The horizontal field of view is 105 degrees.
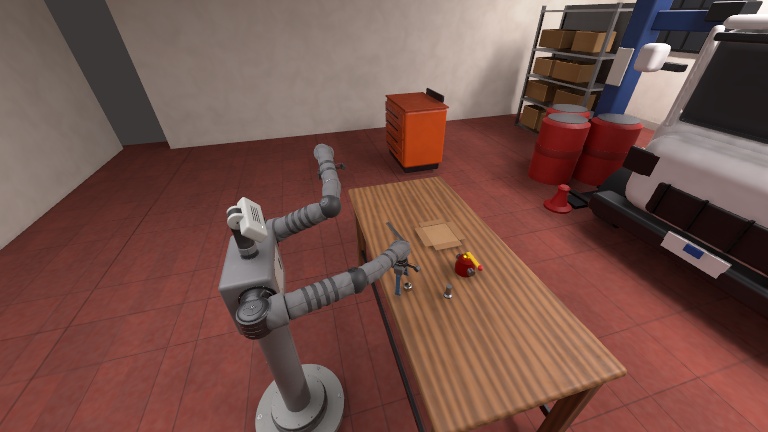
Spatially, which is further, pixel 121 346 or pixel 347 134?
pixel 347 134

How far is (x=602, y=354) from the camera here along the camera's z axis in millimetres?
1260

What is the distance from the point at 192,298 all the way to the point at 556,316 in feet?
9.238

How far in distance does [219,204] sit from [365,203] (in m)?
2.625

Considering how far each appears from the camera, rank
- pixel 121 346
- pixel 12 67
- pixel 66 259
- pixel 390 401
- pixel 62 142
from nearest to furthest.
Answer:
1. pixel 390 401
2. pixel 121 346
3. pixel 66 259
4. pixel 12 67
5. pixel 62 142

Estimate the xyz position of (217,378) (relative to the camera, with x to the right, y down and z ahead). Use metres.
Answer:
(-1.151, 1.123, 2.040)

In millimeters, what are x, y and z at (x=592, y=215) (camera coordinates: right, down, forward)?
(2543, -6, 3599)

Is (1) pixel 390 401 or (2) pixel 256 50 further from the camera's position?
(2) pixel 256 50

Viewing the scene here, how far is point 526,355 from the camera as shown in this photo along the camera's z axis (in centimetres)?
126.1

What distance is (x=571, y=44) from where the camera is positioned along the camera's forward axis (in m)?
5.204

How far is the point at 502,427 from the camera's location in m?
1.775

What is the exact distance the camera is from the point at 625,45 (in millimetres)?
3885

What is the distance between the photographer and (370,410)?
6.108ft

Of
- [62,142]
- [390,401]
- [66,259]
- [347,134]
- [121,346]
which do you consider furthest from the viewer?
[347,134]

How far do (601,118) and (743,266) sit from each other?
2.407 m

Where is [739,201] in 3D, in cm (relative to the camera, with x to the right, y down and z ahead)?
(254.5, -10.4, 211.2)

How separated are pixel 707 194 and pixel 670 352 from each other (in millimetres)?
1237

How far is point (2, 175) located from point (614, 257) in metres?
6.756

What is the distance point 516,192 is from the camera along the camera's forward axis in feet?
13.399

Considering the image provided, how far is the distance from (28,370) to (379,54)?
6076mm

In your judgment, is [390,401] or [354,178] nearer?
[390,401]

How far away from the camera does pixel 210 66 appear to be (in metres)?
5.102

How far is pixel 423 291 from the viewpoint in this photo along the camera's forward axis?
155.9 cm
